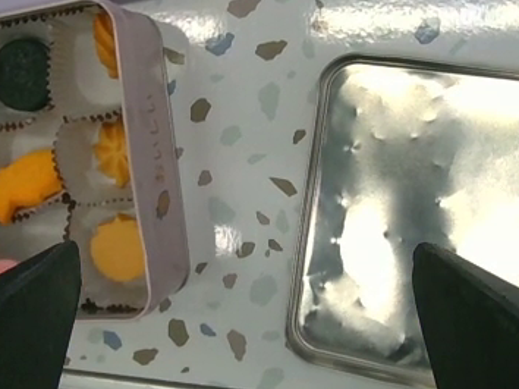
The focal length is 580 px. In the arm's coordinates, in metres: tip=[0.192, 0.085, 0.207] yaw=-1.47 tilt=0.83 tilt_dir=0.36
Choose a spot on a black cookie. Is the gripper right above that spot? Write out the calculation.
Black cookie: pixel (19, 65)
Where the gripper would land: (340, 191)
Gap right in the image ≈ -0.200 m
Gap up in the image ≈ 0.078 m
Image right, in the arm's axes = (cos(yaw), sin(yaw)) = (cos(-1.47), sin(-1.47)) = (0.101, -0.995)
Image up, in the arm's axes = (-sin(yaw), cos(yaw)) = (0.995, 0.101)
Move = gap right × image right + gap up × image up = -0.200 × (0.101, -0.995) + 0.078 × (0.995, 0.101) = (0.057, 0.207) m
Target = tip + move = (0.192, 0.085) + (0.057, 0.207) = (0.249, 0.292) m
Length of the move = √(0.057² + 0.207²) = 0.215 m
Lined up (within 0.02 m)? 0.215 ≥ 0.02, so no
